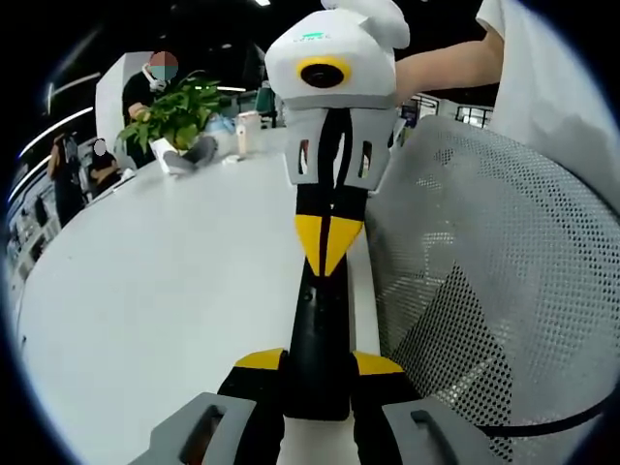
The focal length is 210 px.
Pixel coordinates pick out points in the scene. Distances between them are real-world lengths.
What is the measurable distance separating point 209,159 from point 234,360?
1.954 feet

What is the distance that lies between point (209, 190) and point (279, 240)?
0.790 ft

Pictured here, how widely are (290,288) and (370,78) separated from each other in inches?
6.61

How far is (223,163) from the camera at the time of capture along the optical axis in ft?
1.65

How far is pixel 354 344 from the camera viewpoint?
0.13 m

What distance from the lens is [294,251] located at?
21.2cm

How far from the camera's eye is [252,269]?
189 millimetres

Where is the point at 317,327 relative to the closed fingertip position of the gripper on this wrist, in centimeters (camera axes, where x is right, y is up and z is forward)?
(-0.1, 0.0, 0.4)

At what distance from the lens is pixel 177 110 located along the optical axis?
1.179ft

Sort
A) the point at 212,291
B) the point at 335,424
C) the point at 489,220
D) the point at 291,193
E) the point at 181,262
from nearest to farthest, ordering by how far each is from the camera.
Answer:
the point at 335,424 → the point at 489,220 → the point at 212,291 → the point at 181,262 → the point at 291,193

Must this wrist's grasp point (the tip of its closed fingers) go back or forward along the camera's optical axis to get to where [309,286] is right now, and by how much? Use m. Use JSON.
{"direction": "forward", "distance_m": 0.030}

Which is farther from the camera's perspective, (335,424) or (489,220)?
(489,220)

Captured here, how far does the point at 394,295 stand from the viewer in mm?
185

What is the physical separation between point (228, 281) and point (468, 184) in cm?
22.9

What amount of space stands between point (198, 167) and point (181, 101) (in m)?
0.22

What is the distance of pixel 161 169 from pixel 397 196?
0.88m

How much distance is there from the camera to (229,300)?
15.9cm

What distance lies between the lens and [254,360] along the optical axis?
86 mm

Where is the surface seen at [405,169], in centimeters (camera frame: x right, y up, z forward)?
(9.6, 9.4, 20.9)

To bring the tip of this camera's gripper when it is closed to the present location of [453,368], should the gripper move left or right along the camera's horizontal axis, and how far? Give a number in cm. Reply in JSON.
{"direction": "right", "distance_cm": 9.4}

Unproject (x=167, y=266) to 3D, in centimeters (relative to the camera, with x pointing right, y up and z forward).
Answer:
(-17.7, -1.8, 18.5)

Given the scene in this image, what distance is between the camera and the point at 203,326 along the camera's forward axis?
5.39 inches

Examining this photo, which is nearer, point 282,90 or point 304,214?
point 282,90

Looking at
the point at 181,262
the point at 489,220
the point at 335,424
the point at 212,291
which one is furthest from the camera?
the point at 181,262

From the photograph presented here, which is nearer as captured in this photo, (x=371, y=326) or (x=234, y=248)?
(x=371, y=326)

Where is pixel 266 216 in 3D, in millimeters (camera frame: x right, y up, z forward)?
(-74, 46, 266)

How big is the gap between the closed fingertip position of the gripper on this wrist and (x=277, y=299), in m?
0.05
